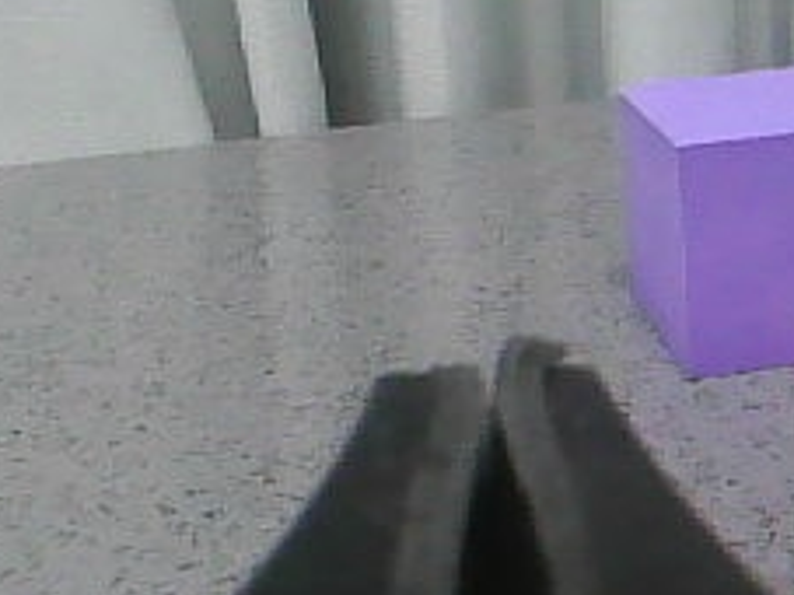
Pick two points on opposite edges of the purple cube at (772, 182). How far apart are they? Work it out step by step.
True span ≈ 7.9 cm
Opposite edges: (760, 70), (793, 362)
Span in the image = √((793 − 760)² + (362 − 70)²) = 294 px
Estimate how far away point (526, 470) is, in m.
0.10
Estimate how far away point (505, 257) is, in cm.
51.7
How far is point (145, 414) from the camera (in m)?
0.43
